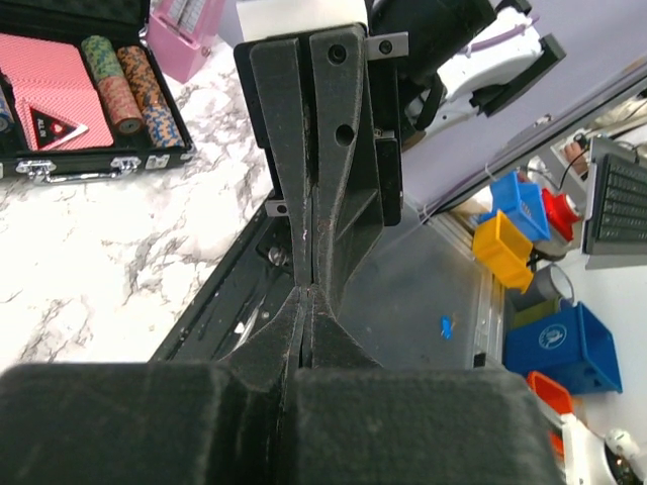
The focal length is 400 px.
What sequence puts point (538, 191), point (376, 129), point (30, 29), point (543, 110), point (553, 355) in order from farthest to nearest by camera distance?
point (553, 355)
point (538, 191)
point (543, 110)
point (30, 29)
point (376, 129)

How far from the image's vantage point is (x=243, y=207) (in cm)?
62.0

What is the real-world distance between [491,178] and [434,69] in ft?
1.993

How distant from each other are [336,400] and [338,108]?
0.498 ft

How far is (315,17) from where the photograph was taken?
169mm

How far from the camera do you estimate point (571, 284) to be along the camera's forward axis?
274.2 cm

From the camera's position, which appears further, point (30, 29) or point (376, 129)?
point (30, 29)

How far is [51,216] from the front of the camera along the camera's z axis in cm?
44.9

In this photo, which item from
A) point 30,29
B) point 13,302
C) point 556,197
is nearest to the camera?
point 13,302

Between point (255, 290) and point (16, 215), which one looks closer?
point (16, 215)

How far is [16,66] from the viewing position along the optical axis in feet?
1.548

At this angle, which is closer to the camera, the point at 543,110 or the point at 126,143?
the point at 126,143

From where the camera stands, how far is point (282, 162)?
173mm

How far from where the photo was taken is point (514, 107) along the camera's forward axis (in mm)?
715

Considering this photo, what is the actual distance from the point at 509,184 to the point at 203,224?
83.0cm

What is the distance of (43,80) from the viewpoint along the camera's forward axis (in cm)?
48.4

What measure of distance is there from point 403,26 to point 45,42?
1.683 feet

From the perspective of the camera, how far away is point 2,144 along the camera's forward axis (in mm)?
435

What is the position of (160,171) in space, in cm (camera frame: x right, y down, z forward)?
(-23.5, -10.8, 55.9)

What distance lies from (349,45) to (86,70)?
0.522m

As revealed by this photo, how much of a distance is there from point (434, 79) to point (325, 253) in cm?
20.0

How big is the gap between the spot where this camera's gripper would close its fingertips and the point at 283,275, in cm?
46.4

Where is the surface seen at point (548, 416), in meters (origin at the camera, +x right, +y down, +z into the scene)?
(0.477, 0.364, 0.841)

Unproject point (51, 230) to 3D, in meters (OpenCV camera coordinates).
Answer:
(-0.311, -0.019, 0.443)

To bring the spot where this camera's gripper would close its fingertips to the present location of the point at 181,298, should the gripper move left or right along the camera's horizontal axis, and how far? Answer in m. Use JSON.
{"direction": "left", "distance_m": 0.177}

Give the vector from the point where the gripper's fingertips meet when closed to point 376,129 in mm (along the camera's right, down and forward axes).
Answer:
(32, -78, 50)

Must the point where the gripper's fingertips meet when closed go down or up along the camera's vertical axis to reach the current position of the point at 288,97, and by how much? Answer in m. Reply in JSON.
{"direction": "up", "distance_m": 0.083}
